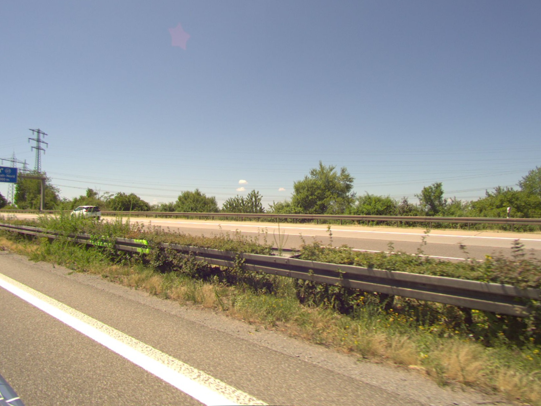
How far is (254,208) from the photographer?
117 feet

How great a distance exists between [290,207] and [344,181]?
5.38 metres

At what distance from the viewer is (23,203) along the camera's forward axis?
251ft

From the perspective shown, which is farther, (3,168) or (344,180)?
(3,168)

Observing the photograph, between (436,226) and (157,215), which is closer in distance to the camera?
(436,226)

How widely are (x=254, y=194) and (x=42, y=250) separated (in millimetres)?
23485

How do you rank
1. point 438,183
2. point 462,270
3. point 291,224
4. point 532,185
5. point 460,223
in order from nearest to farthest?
point 462,270, point 460,223, point 438,183, point 291,224, point 532,185

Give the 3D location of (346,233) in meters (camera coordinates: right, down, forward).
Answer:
(4.12, 1.58, 18.48)

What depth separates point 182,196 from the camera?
140 ft

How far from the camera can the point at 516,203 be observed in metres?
34.1

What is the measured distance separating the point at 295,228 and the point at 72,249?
46.9 ft

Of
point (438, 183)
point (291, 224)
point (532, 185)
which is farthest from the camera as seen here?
point (532, 185)

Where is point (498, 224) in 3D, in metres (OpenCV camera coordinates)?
(13.82, 1.26, 21.27)

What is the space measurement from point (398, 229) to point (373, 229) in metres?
1.40

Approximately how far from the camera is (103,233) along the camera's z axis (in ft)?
29.0

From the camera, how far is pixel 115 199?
51360mm

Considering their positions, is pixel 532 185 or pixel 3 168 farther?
pixel 3 168

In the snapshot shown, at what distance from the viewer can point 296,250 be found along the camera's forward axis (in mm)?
11766

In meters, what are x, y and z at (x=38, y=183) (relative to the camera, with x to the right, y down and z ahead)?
(-52.68, -4.23, 74.07)

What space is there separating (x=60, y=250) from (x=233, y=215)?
2131 cm

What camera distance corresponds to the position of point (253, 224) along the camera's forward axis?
2731cm

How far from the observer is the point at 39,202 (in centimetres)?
7057

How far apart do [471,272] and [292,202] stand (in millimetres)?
28595
